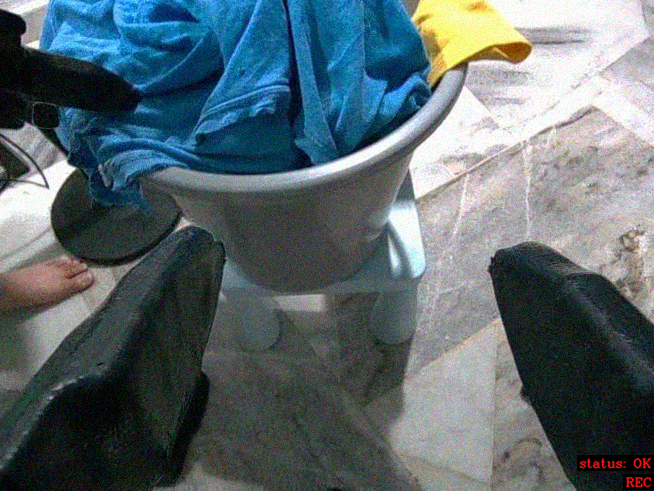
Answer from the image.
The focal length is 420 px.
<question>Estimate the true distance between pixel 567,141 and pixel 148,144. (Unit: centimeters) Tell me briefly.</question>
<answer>The real-world distance between pixel 567,141 and pixel 148,144 is approximately 103.2 centimeters.</answer>
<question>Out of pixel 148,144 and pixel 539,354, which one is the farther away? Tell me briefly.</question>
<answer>Comparing pixel 148,144 with pixel 539,354, the object at greater depth is pixel 148,144.</answer>
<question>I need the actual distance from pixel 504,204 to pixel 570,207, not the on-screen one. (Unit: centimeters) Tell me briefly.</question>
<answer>distance from pixel 504,204 to pixel 570,207 is roughly 14.8 centimeters</answer>
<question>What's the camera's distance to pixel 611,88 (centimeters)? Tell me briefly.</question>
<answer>The camera sees pixel 611,88 at a depth of 107.5 centimeters.</answer>
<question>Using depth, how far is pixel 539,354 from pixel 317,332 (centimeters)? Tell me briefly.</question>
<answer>The actual distance between pixel 539,354 and pixel 317,332 is close to 75.6 centimeters.</answer>
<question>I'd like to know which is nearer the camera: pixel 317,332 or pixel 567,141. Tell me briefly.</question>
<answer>Of pixel 317,332 and pixel 567,141, nearest the camera position is pixel 317,332.</answer>
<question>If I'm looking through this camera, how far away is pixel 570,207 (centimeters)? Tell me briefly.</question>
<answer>Pixel 570,207 lies at roughly 92.3 centimeters from the camera.</answer>
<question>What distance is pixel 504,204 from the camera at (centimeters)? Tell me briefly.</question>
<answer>Pixel 504,204 has a depth from the camera of 93.0 centimeters.</answer>
